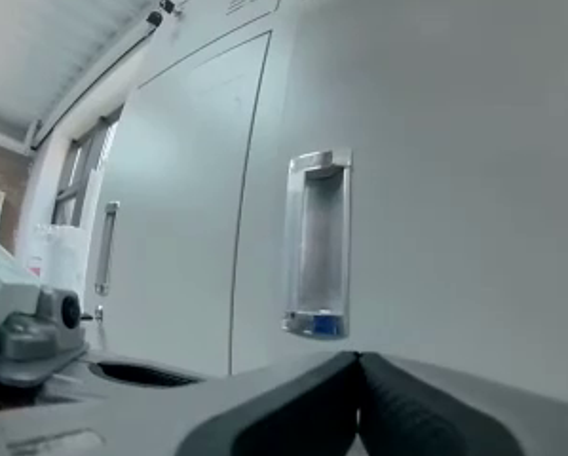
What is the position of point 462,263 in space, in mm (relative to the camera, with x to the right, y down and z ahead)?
(82, 18, 117)

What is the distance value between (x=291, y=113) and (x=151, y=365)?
245mm

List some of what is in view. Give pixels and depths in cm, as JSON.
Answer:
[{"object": "locker door", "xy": [511, 158], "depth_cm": 10.8}]

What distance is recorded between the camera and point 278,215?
189 millimetres

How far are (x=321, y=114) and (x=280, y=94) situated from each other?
5.0 centimetres

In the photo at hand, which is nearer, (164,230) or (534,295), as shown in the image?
(534,295)

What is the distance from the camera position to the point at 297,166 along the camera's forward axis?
0.186m

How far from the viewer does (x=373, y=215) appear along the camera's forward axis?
149 mm

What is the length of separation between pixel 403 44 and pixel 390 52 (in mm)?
10

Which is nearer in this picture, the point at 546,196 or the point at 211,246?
the point at 546,196

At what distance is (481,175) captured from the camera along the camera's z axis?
4.59 inches

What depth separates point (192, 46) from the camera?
1.080 feet

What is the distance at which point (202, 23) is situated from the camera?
0.336 metres

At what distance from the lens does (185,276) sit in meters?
0.236

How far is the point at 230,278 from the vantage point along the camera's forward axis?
0.671 feet

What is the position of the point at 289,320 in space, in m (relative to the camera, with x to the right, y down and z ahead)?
(0.002, 0.054, 0.168)

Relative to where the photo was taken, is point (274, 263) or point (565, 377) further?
point (274, 263)
